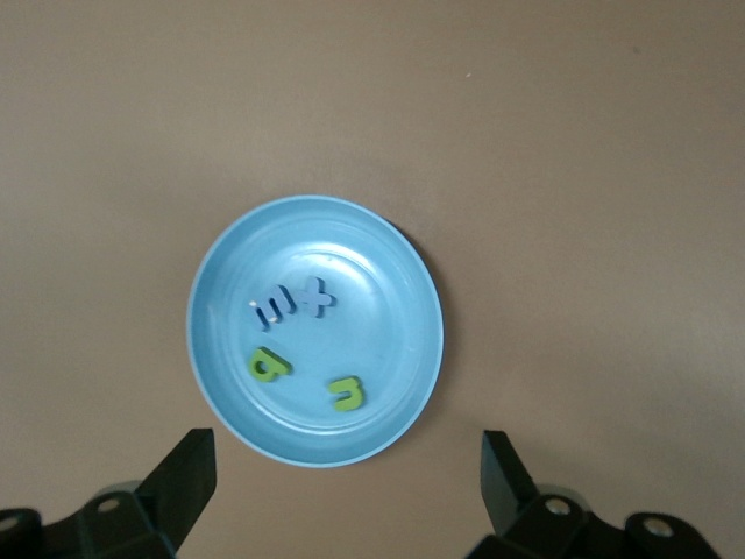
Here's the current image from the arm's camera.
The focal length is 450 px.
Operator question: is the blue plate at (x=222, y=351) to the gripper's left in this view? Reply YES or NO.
YES
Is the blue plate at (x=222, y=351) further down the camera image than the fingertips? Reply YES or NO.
NO.
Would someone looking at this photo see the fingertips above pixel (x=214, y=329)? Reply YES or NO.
NO.
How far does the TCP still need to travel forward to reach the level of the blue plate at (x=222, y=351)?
7.7 in along the approach axis.
